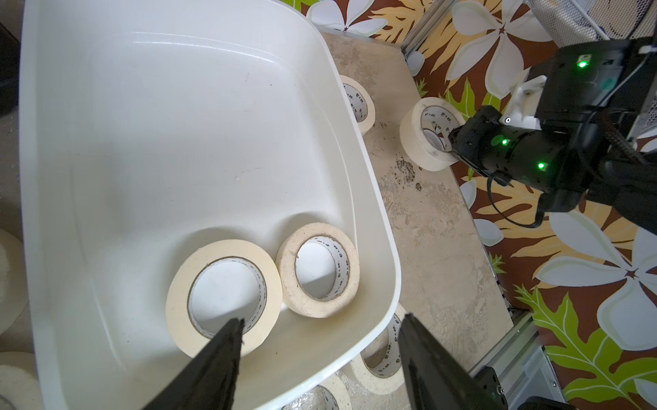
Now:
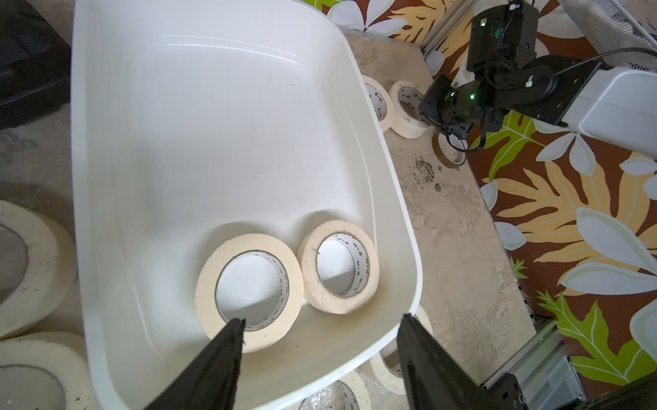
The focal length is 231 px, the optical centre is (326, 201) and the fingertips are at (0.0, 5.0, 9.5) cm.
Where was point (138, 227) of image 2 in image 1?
[101, 233]
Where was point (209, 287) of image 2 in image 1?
[181, 297]
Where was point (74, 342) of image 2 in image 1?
[28, 363]
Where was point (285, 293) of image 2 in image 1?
[263, 299]
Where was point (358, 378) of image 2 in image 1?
[338, 381]
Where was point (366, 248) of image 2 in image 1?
[346, 250]
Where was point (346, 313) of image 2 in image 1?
[326, 316]
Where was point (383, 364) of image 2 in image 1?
[364, 365]
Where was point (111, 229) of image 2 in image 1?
[68, 238]
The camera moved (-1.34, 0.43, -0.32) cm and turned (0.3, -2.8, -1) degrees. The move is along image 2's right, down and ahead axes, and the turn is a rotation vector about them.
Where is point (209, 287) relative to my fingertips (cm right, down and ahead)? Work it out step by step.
Same point in image 1: (181, 297)
Lens distortion: small
Without the rotation = (181, 297) rotated by (-0.3, 2.8, 1) degrees = (194, 293)
Disparity in x = 194 - 209 = -15 px
Pixels from centre = 194 - 326 = -132 px
Depth = (focal length · move right - pixels from centre · move ahead) / disparity = (231 · (-1.34) - (-132) · (-0.32)) / (-15) = (-309.54 - 42.24) / (-15) = -351.78 / (-15) = 23.5 cm
Right of the camera ≈ -11.9 cm
Down from the camera ≈ 8.3 cm
Offset = (right, down, depth) - fingertips = (-11.9, 8.3, 23.5) - (0.0, 5.0, 9.5) = (-11.9, 3.3, 14.0) cm
If I closed now, would that point be between the fingertips? no
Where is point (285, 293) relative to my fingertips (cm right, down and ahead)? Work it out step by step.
Same point in image 1: (263, 299)
Lens distortion: small, but non-square pixels can throw off triangulation
Estimated depth ≈ 27.7 cm
Right of the camera ≈ -4.9 cm
Down from the camera ≈ 10.4 cm
Offset = (right, down, depth) - fingertips = (-4.9, 10.4, 27.7) - (0.0, 5.0, 9.5) = (-4.9, 5.4, 18.2) cm
If I closed now, would that point be between the fingertips? no
